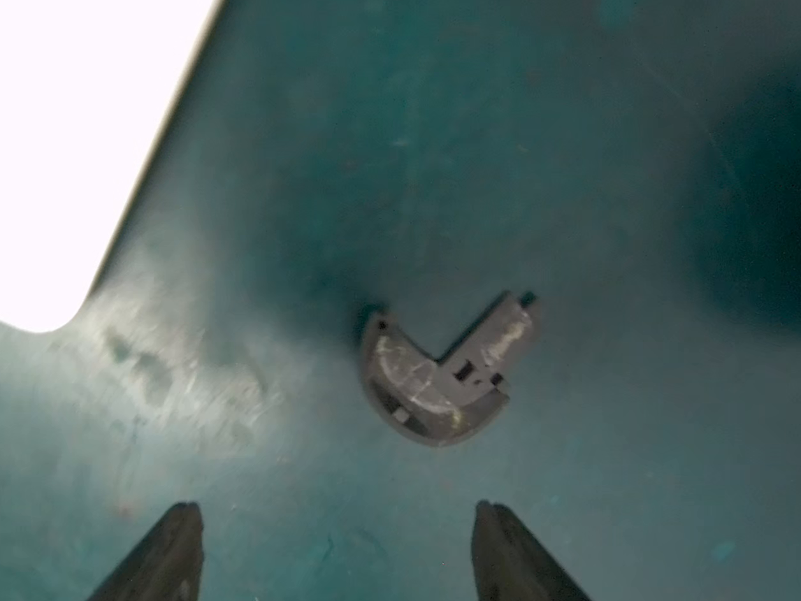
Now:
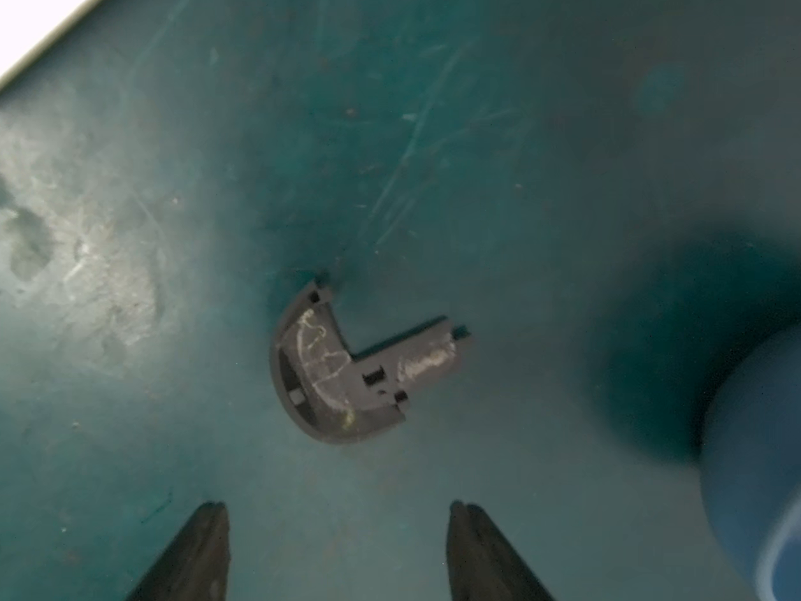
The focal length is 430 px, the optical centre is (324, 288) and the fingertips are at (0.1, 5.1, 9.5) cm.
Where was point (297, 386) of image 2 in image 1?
[398, 406]
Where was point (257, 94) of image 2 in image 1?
[272, 188]
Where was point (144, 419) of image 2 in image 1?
[284, 482]
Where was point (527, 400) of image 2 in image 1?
[626, 333]
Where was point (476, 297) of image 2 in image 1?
[529, 261]
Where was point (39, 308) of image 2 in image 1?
[176, 424]
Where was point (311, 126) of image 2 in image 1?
[322, 190]
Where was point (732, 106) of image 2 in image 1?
out of view
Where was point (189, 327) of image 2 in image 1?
[291, 392]
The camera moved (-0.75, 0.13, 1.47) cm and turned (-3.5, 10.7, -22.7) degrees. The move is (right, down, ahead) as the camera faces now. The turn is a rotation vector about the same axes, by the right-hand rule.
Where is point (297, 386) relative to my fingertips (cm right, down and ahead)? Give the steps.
In image 1: (398, 406)
Lens distortion: small, but non-square pixels can throw off triangulation
Estimated depth ≈ 13.0 cm
Right of the camera ≈ -0.8 cm
Down from the camera ≈ 2.7 cm
Offset = (right, down, depth) - fingertips = (-0.8, 2.7, 13.0) - (0.1, 5.1, 9.5) = (-0.9, -2.4, 3.5) cm
Between the fingers? no
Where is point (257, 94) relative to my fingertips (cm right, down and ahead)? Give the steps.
In image 1: (272, 188)
Lens distortion: small, but non-square pixels can throw off triangulation
Estimated depth ≈ 10.1 cm
Right of the camera ≈ -1.6 cm
Down from the camera ≈ -4.3 cm
Offset = (right, down, depth) - fingertips = (-1.6, -4.3, 10.1) - (0.1, 5.1, 9.5) = (-1.7, -9.4, 0.6) cm
Between the fingers? no
